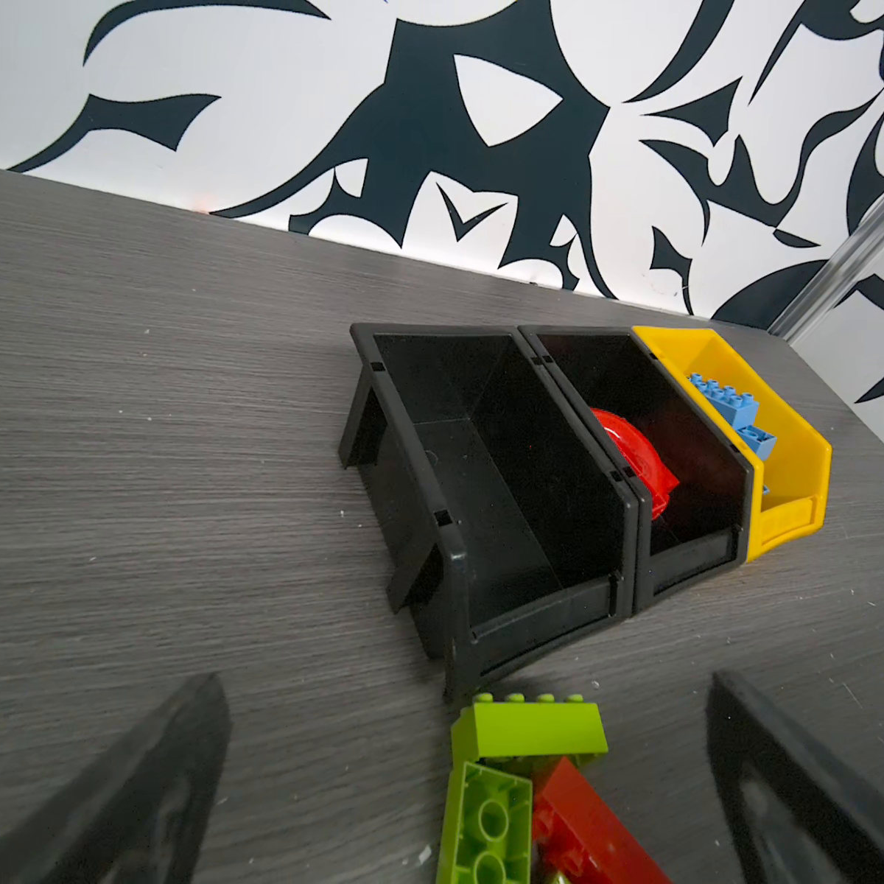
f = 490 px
vertical end effector jog to the lime green lego @ (x=484, y=851) in wrist frame = Down: 13.6 cm
the black bin @ (x=504, y=502) side relative to gripper (left/right) = Right
forward distance from the fingertips along the gripper's pointing direction to the black bin @ (x=504, y=502) = 21.7 cm
approach-axis distance from fingertips to the lime green lego @ (x=484, y=851) = 3.9 cm
required lateral move for the yellow bin @ (x=789, y=510) = Right
